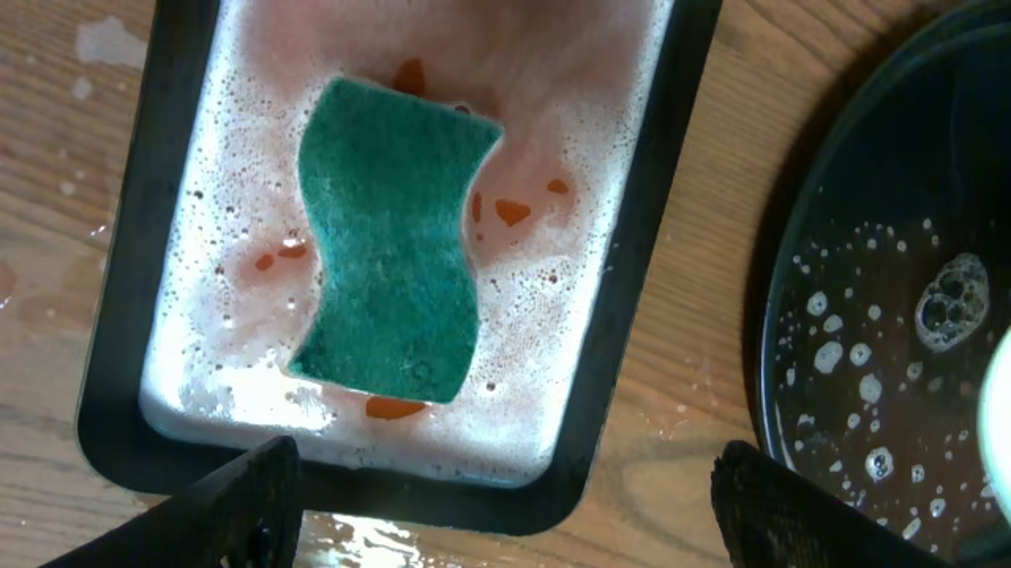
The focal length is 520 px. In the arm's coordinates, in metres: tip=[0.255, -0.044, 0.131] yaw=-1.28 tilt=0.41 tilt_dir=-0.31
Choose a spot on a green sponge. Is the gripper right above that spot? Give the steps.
Green sponge: pixel (395, 150)
Spot straight below the gripper: (439, 335)
Gap right in the image ~ -0.016 m
Gap up in the image ~ 0.072 m
Image right, in the arm's axes = (cos(yaw), sin(yaw)) = (cos(-1.28), sin(-1.28)) = (0.287, -0.958)
Image up, in the arm's axes = (-sin(yaw), cos(yaw)) = (0.958, 0.287)
Move = gap right * image right + gap up * image up = -0.016 * (0.287, -0.958) + 0.072 * (0.958, 0.287) = (0.064, 0.036) m
Target = tip + move = (0.255, -0.044) + (0.064, 0.036) = (0.319, -0.008) m
Distance to move = sqrt(0.064**2 + 0.036**2) = 0.073 m
Lined up (within 0.02 m)? 0.073 >= 0.02, so no
